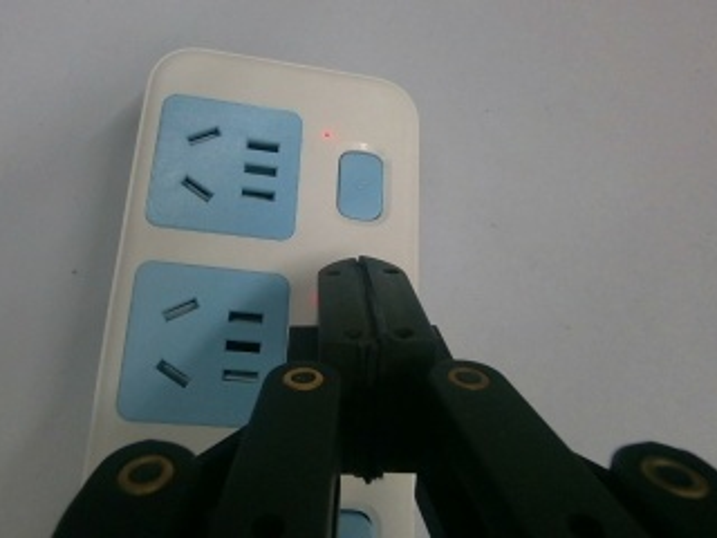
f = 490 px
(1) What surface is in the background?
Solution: It is a plain, pale grey or white surface.
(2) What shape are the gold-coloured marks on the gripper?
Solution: They are ring-shaped.
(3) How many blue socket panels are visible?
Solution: Two blue socket panels are visible.
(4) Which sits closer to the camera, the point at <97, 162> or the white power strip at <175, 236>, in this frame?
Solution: the white power strip at <175, 236>
